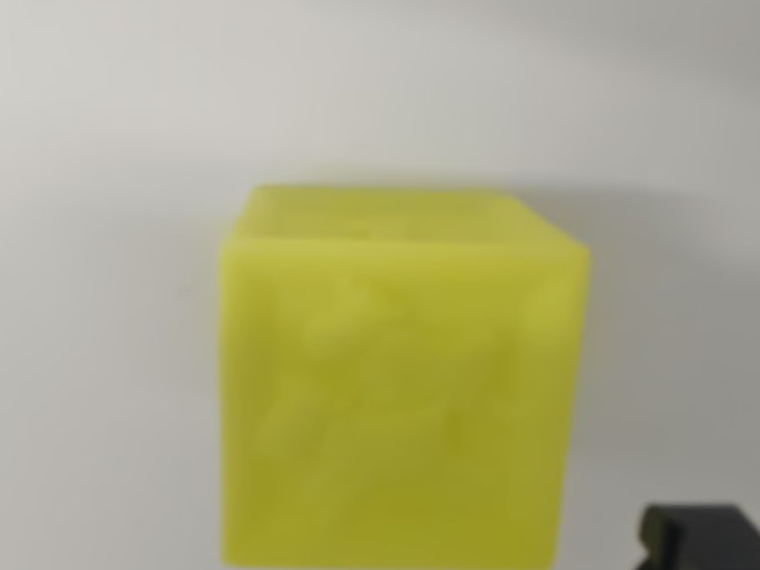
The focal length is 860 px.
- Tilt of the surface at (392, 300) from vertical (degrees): 84°
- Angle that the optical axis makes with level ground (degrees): 74°
